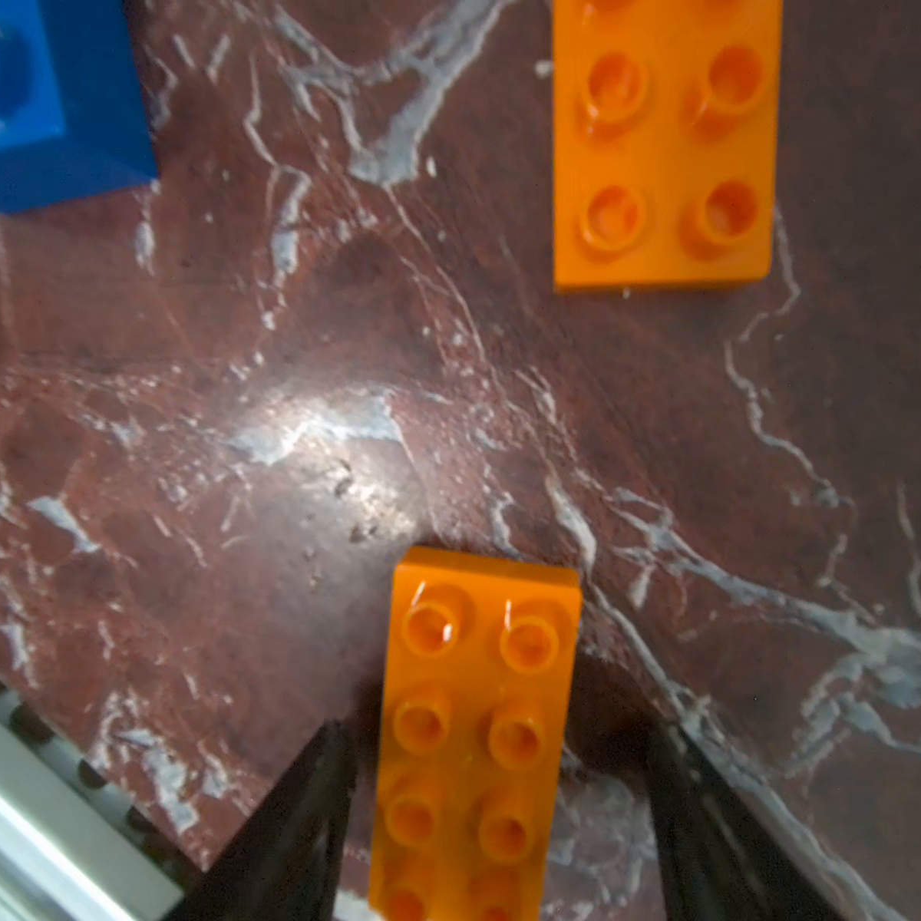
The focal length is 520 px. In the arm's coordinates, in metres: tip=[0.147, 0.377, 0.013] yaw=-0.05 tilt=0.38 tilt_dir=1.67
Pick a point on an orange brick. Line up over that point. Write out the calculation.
Orange brick: pixel (480, 678)
Where the gripper would land: (499, 747)
Error right in the image ~ -0.003 m
Error up in the image ~ 0.015 m
Image right, in the arm's axes = (cos(yaw), sin(yaw)) = (cos(-0.05), sin(-0.05)) = (0.999, -0.050)
Image up, in the arm's axes = (-sin(yaw), cos(yaw)) = (0.050, 0.999)
Move = error right * image right + error up * image up = -0.003 * (0.999, -0.050) + 0.015 * (0.050, 0.999) = (-0.002, 0.015) m
New position = tip + move = (0.147, 0.377) + (-0.002, 0.015) = (0.145, 0.392) m
Distance to move = sqrt((-0.002)**2 + 0.015**2) = 0.015 m
Lined up before the move (within 0.02 m)? 0.015 < 0.02, so yes
